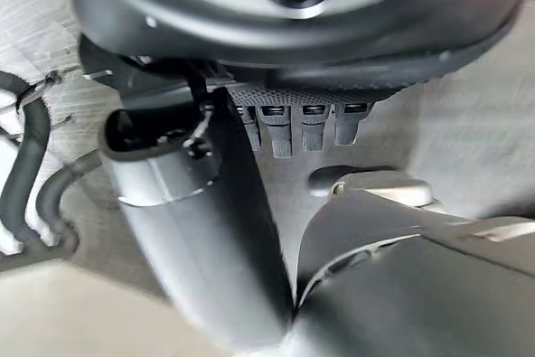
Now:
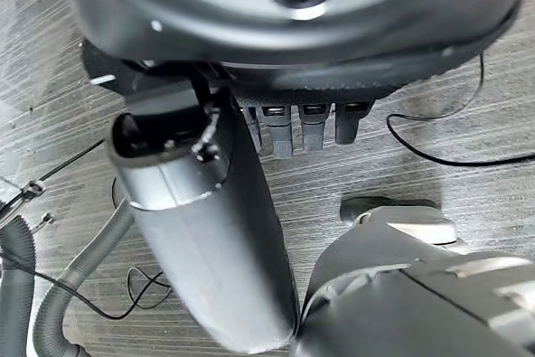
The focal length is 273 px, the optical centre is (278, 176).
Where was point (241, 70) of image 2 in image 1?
on the gripper
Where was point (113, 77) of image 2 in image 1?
on the gripper
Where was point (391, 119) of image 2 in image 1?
hidden
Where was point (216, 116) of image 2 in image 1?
on the gripper
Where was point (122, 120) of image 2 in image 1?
on the gripper
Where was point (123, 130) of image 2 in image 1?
on the gripper
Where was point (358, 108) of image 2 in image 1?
on the gripper
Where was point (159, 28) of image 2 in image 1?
on the gripper
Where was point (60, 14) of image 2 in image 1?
out of view
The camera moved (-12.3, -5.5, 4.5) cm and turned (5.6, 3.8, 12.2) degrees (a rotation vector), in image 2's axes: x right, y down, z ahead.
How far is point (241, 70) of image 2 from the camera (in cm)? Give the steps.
Match in image 1: it moves with the camera, so can't triangulate
Depth: about 6.2 cm
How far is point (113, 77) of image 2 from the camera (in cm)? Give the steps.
Match in image 1: it moves with the camera, so can't triangulate
Depth: about 6.0 cm
